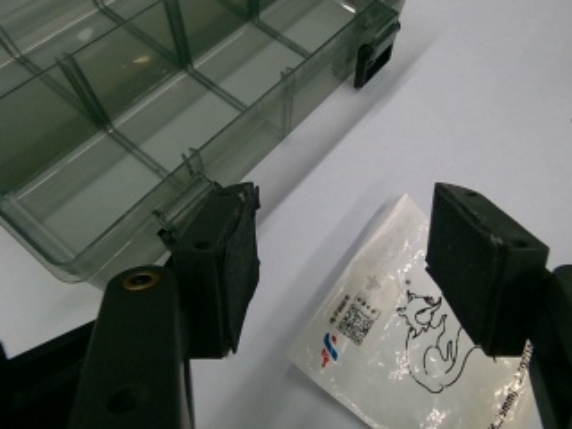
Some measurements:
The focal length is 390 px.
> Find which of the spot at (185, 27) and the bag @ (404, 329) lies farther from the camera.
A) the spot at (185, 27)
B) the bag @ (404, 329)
A
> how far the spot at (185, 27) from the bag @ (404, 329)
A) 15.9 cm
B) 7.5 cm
A
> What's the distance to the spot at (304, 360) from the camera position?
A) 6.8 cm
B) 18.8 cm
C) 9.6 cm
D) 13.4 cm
D
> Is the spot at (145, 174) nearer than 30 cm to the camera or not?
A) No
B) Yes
B
